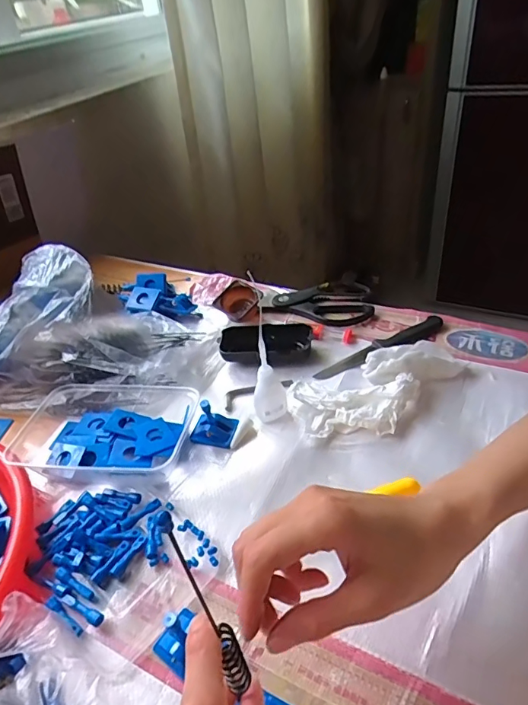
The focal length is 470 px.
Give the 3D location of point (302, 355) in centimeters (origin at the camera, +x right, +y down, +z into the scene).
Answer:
(4.5, 0.4, 55.3)

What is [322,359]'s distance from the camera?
562mm

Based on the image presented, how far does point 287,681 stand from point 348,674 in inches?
1.56

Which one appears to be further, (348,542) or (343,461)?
(343,461)

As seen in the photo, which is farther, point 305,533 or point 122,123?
point 122,123

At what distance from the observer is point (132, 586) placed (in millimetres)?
370

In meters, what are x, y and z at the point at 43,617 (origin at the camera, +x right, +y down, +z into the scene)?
(-0.152, 0.183, 0.325)

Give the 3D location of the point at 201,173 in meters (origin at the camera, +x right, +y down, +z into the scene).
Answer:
(-0.151, -0.433, 1.143)

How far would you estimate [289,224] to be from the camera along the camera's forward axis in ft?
5.204

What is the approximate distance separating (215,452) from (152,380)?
0.122 m

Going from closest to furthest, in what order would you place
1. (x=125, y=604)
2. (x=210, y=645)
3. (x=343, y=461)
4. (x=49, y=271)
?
1. (x=210, y=645)
2. (x=125, y=604)
3. (x=343, y=461)
4. (x=49, y=271)

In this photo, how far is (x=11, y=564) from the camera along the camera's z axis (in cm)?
37.7

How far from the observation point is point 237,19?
1.063m

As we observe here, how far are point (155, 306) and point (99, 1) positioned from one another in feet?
4.183

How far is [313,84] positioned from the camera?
4.537 ft

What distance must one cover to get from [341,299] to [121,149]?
82.5 centimetres

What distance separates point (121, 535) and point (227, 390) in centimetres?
20.1

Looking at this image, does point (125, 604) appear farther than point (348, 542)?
Yes

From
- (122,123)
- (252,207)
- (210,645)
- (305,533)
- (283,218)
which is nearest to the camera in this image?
(210,645)

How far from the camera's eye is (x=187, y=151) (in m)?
1.111

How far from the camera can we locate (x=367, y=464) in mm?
438

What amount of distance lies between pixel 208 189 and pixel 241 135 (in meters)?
0.165

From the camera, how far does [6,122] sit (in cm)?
78.9
